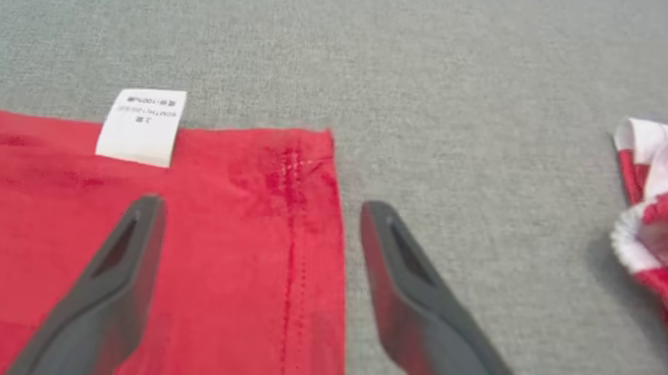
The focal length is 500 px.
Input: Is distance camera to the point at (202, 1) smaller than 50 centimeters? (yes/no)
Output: Yes.
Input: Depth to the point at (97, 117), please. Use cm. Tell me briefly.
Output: From the viewpoint of this photo, the point at (97, 117) is 18.5 centimeters away.
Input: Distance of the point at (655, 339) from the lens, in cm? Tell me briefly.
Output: The point at (655, 339) has a depth from the camera of 16.1 centimeters.
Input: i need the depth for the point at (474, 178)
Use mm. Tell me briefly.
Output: The estimated depth of the point at (474, 178) from the camera is 192 millimeters.
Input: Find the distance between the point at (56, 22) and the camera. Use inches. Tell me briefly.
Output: The z-distance from the camera to the point at (56, 22) is 8.9 inches.
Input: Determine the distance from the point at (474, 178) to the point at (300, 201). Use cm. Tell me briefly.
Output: Taking depth into account, the point at (474, 178) and the point at (300, 201) are 6.8 centimeters apart.
